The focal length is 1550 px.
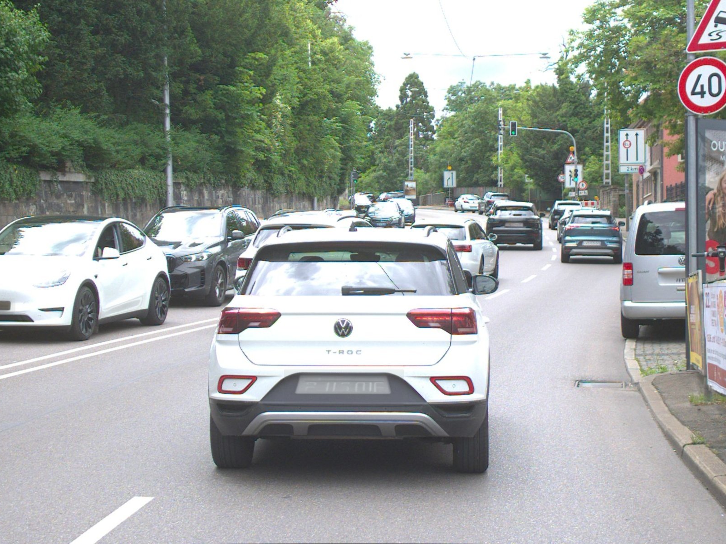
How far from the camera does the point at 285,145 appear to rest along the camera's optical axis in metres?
57.3

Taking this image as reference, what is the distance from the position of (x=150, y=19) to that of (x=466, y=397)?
33485 mm

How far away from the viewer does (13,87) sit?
32.2 meters

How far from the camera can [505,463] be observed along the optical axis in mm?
10539

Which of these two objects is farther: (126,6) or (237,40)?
(237,40)

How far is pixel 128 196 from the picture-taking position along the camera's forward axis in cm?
4021

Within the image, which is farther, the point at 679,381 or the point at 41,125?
the point at 41,125

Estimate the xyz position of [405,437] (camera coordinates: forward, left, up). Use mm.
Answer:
(8716, -236, -922)

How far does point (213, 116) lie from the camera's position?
162ft

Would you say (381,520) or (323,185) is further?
(323,185)

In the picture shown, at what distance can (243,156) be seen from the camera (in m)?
51.3

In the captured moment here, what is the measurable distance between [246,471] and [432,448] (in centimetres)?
125

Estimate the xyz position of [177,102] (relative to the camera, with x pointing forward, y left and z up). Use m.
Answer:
(43.96, 5.26, 4.77)

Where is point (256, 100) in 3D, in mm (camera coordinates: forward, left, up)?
(50340, 3442, 5535)

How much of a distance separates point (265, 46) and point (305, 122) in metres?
12.6

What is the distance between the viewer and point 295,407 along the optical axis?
28.7ft

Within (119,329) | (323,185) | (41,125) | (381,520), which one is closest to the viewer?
(381,520)

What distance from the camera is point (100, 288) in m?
20.1

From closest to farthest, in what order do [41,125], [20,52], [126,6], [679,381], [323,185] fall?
[679,381] → [20,52] → [41,125] → [126,6] → [323,185]

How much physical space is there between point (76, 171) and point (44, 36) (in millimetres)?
4701

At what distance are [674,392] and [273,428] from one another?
23.0ft

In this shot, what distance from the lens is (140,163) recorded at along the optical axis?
134 feet

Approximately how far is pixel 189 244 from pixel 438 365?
18691mm
